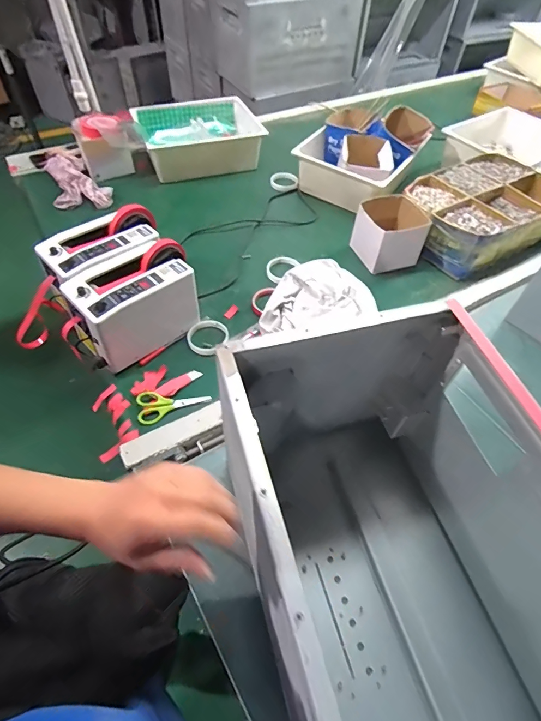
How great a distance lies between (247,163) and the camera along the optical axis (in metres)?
1.272

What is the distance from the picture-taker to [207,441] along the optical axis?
2.349 ft

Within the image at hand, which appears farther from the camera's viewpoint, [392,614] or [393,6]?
[393,6]

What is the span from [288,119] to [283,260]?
837mm

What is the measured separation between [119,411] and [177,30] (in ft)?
7.206

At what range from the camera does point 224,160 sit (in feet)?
4.090

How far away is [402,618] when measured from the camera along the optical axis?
0.564m

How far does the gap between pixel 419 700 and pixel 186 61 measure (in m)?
2.652

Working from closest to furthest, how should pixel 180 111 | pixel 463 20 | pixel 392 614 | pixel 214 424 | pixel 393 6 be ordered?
pixel 392 614 → pixel 214 424 → pixel 180 111 → pixel 393 6 → pixel 463 20

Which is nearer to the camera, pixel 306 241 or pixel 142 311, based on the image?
pixel 142 311

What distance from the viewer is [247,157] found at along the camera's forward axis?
1262 millimetres

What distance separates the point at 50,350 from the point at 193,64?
1617mm

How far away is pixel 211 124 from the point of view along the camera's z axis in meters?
1.342

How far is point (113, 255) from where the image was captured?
786 mm

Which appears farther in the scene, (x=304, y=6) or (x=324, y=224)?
(x=304, y=6)

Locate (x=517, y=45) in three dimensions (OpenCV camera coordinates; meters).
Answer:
(0.965, -1.231, 1.601)

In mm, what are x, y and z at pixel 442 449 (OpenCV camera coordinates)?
(252, 130, 599)

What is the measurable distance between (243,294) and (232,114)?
0.816 metres

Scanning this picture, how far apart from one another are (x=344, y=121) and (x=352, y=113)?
0.031 m

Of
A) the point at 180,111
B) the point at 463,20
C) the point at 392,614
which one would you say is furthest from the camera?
the point at 463,20

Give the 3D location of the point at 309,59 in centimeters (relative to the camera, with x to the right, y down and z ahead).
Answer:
(16.5, -127.7, 173.5)

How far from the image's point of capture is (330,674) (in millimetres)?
526

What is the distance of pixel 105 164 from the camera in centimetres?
116.2
